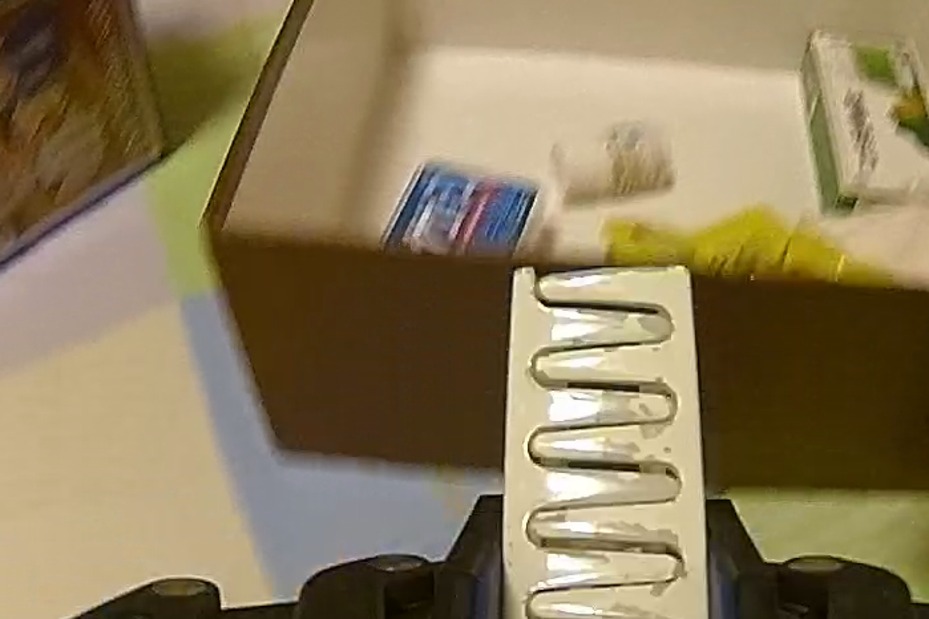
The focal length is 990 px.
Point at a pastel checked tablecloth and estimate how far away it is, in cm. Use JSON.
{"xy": [37, 395], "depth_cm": 34.5}
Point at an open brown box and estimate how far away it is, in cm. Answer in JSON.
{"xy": [396, 342], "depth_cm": 28.4}
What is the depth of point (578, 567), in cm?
12.8
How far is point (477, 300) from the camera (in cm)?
26.9
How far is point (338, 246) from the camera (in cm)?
25.4
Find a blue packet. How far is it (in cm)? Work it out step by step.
Position in the image: (463, 209)
Endpoints: (399, 202), (530, 225)
Size in pixels = sqrt((530 - 399)^2 + (225 - 202)^2) = 133 px
Physical size ≈ 5.3 cm
Distance = focal length * physical size / size in pixels = 990 * 5.3 / 133 = 39.5 cm
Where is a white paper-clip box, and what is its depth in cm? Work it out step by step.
Position in the image: (605, 501)
Endpoints: (503, 530), (706, 530)
Size in pixels = 706 - 503 = 203 px
Physical size ≈ 2.7 cm
Distance = focal length * physical size / size in pixels = 990 * 2.7 / 203 = 13.2 cm
